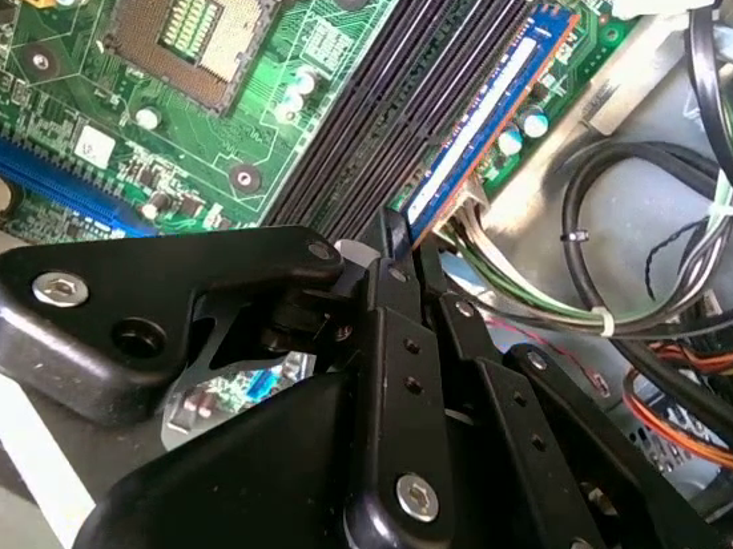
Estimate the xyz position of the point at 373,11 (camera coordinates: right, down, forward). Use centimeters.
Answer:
(0.2, -8.2, 16.1)

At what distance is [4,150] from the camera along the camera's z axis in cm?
18.8

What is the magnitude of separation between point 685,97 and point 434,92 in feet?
0.309

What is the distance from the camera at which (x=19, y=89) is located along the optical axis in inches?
7.07

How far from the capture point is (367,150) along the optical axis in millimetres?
182

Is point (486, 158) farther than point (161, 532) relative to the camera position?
Yes

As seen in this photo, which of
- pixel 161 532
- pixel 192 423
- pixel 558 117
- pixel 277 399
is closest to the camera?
pixel 161 532

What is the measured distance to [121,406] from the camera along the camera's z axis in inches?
2.60

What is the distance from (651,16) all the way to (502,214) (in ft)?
0.274

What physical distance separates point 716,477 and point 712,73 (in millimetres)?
163

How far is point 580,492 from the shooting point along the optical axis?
7.7 centimetres

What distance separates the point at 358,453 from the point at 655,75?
17.0 centimetres

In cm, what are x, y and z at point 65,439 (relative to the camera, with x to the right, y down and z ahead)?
(-3.6, 2.0, 6.5)

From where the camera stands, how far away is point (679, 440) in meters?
0.201

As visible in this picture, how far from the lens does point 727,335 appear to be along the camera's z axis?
0.193 metres

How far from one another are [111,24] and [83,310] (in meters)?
0.136

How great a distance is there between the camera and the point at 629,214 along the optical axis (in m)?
0.208

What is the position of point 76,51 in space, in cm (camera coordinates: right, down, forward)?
(-9.6, -7.4, 17.2)

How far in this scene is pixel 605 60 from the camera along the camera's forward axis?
167 millimetres

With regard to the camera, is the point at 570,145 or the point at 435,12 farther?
the point at 570,145

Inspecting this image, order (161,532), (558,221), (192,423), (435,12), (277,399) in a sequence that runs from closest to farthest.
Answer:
(161,532)
(277,399)
(435,12)
(558,221)
(192,423)

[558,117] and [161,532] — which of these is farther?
[558,117]

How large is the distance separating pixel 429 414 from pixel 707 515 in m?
0.182
